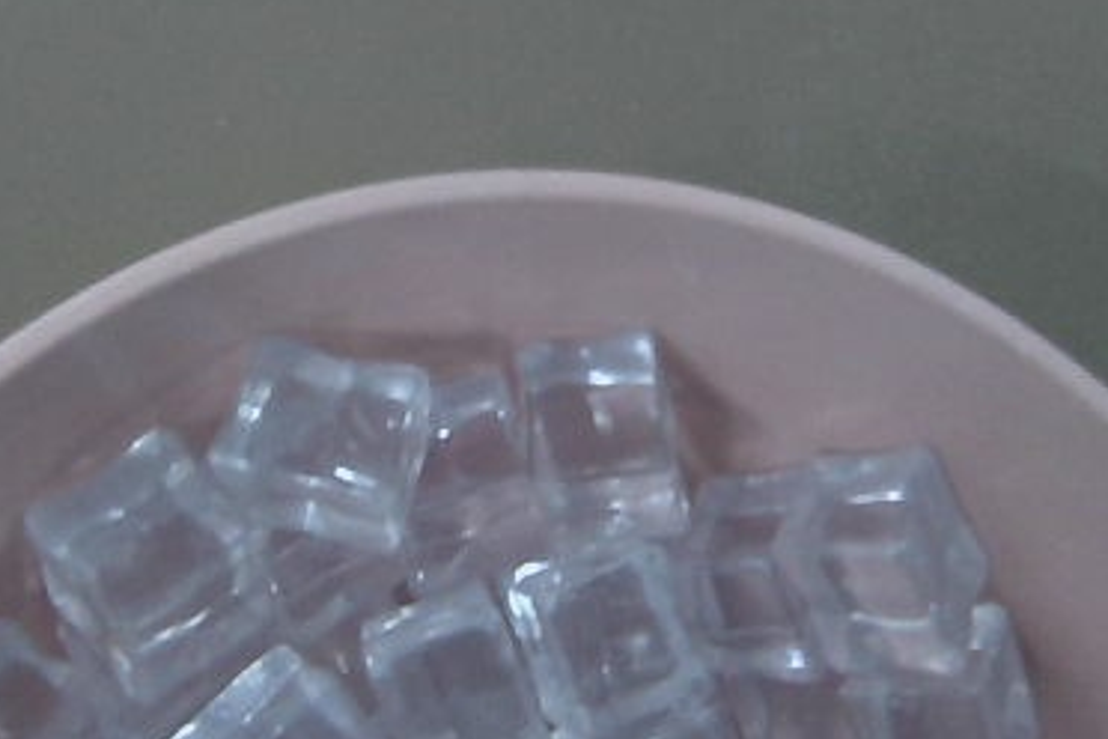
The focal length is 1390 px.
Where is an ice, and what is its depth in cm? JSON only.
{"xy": [323, 442], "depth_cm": 18.5}
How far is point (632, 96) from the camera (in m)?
0.276
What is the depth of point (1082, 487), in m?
0.179
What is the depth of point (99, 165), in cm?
25.2
